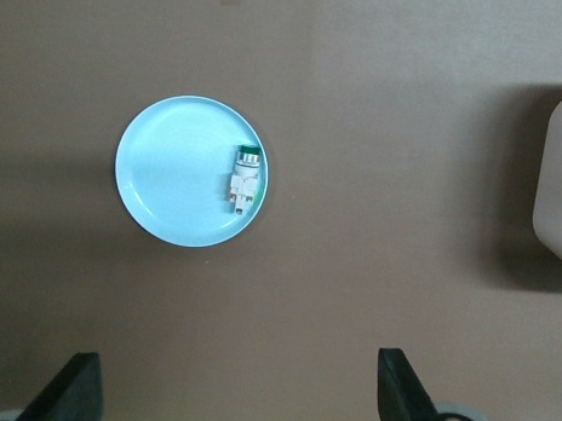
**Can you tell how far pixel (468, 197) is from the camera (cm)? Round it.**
58 cm

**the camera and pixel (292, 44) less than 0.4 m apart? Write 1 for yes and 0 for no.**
0

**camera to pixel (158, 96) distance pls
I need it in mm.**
555 mm

